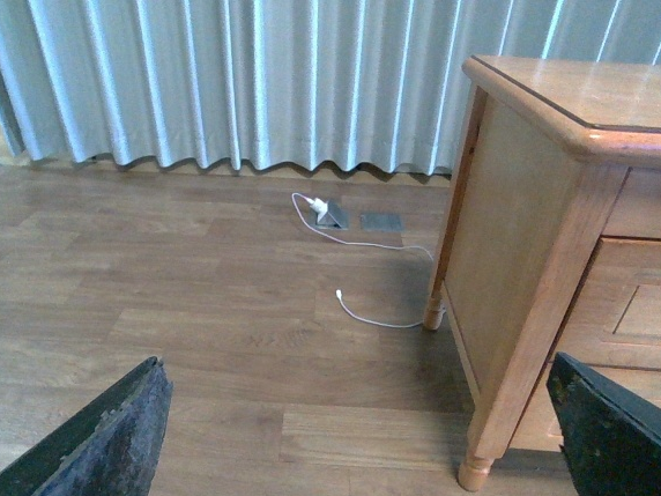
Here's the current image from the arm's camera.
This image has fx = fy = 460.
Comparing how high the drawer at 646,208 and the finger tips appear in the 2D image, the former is higher.
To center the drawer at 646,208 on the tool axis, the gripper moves 281 millimeters to the right and 70 millimeters down.
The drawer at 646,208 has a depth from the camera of 390 millimeters.
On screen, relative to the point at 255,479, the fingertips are higher.
